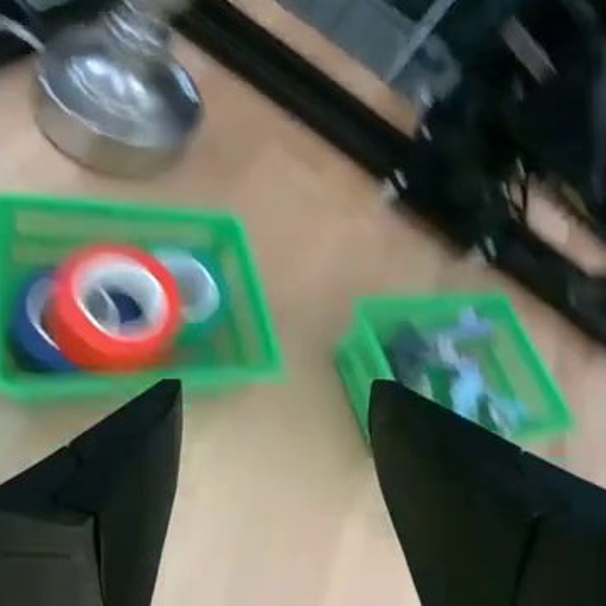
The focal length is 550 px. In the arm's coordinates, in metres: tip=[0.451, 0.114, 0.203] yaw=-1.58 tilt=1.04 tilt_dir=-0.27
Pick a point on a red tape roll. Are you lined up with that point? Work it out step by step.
Red tape roll: at (111, 268)
Spot straight below the gripper: (70, 580)
Error right in the image ≈ -0.017 m, after correcting for the viewing angle (in raw pixels, the point is right of the landing spot)
Error up in the image ≈ 0.127 m
Image right, in the arm's axes = (cos(yaw), sin(yaw)) = (cos(-1.58), sin(-1.58)) = (-0.009, -1.000)
Image up, in the arm's axes = (-sin(yaw), cos(yaw)) = (1.000, -0.009)
Move = error right × image right + error up × image up = -0.017 × (-0.009, -1.000) + 0.127 × (1.000, -0.009) = (0.127, 0.016) m
New position = tip + move = (0.451, 0.114) + (0.127, 0.016) = (0.578, 0.130) m
Length of the move = √(0.127² + 0.016²) = 0.128 m
Lined up (within 0.02 m)? 0.128 ≥ 0.02, so no
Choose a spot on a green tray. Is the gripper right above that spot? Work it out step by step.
Green tray: at (41, 226)
Spot straight below the gripper: (70, 580)
Error right in the image ≈ -0.056 m
Error up in the image ≈ 0.173 m
Image right, in the arm's axes = (cos(yaw), sin(yaw)) = (cos(-1.58), sin(-1.58)) = (-0.009, -1.000)
Image up, in the arm's axes = (-sin(yaw), cos(yaw)) = (1.000, -0.009)
Move = error right × image right + error up × image up = -0.056 × (-0.009, -1.000) + 0.173 × (1.000, -0.009) = (0.174, 0.054) m
New position = tip + move = (0.451, 0.114) + (0.174, 0.054) = (0.625, 0.168) m
Length of the move = √(0.174² + 0.054²) = 0.182 m
Lined up (within 0.02 m)? 0.182 ≥ 0.02, so no
